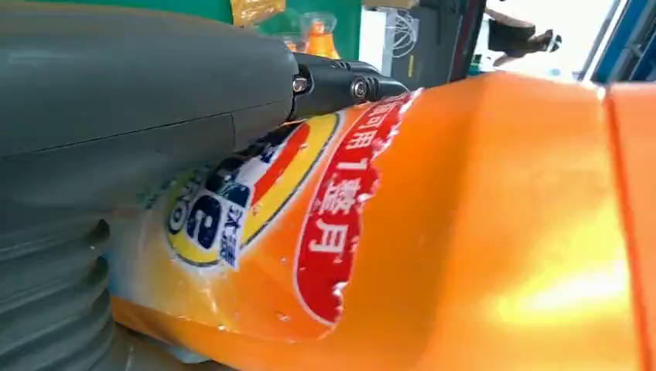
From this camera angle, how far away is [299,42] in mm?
511
